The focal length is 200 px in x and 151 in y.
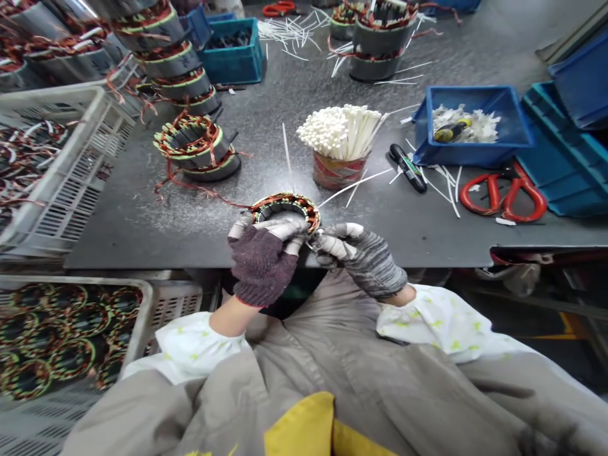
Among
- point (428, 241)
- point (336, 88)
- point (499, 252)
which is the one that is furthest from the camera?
point (499, 252)

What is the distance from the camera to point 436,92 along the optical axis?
1.326ft

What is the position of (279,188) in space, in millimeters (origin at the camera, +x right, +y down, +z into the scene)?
(-50, -101, 388)

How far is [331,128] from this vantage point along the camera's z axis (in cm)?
25.1

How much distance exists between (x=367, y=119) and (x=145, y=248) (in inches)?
18.04

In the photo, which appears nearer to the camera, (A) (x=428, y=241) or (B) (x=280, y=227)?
(B) (x=280, y=227)

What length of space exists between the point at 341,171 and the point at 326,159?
3.6cm

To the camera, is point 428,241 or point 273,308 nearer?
point 428,241

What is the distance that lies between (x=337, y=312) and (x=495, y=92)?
2.103 ft

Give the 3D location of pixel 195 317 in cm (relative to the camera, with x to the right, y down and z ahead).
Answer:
(-15.4, 16.7, 27.3)

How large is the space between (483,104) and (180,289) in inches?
34.90

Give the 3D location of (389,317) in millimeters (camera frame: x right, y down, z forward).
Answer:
(107, 151, 264)

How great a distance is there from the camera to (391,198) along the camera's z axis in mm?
370

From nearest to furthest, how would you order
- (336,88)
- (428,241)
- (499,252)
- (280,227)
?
(280,227) < (428,241) < (336,88) < (499,252)

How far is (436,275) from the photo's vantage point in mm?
786

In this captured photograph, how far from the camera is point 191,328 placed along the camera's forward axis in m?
0.25

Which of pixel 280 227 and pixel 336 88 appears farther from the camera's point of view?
pixel 336 88

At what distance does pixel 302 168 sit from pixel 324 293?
0.38m

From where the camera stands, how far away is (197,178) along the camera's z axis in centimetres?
39.8

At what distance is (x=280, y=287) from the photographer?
0.24m

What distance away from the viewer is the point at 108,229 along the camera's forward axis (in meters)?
0.37

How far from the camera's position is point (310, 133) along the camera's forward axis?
0.27 m

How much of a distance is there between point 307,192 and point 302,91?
1.289 ft
